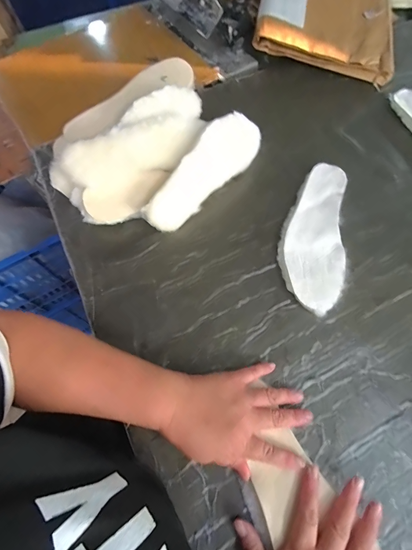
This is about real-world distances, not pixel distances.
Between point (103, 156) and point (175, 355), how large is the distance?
11.89 inches

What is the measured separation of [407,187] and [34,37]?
950 millimetres

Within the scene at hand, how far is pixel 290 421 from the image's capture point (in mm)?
359

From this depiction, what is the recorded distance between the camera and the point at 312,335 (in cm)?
41.2

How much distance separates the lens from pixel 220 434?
0.324 m

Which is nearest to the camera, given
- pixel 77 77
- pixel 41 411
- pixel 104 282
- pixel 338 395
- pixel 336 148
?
pixel 41 411

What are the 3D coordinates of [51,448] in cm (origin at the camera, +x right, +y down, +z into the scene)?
(-10.8, 12.1, 22.8)

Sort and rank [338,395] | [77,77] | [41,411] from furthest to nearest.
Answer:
[77,77] → [338,395] → [41,411]

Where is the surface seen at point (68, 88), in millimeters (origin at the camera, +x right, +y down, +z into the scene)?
(-308, -422, 674)

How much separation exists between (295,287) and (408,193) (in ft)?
0.906

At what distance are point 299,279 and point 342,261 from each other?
72 mm

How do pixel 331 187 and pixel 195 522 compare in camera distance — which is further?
pixel 331 187

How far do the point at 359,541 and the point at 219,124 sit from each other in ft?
1.779

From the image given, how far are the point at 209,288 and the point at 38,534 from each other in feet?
0.996

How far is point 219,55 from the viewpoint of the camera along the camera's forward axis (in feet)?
2.075

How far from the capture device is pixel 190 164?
1.477 ft

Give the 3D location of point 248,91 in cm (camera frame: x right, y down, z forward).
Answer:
(8.5, -36.8, 58.1)

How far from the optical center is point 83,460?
24.1cm

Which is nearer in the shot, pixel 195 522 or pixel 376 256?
pixel 195 522

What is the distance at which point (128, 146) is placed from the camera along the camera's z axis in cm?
45.1

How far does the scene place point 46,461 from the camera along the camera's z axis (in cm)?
21.8

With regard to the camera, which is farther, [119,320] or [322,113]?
[322,113]

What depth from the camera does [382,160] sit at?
1.705 ft
